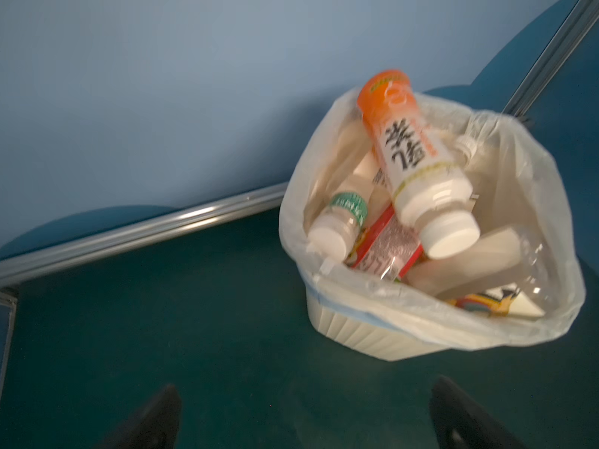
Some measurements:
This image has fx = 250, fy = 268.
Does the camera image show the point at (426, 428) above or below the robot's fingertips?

below

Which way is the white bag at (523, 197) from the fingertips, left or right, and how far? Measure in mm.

right: 223 millimetres

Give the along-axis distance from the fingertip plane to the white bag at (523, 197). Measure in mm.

roughly 181 millimetres

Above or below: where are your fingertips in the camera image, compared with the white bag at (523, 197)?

below

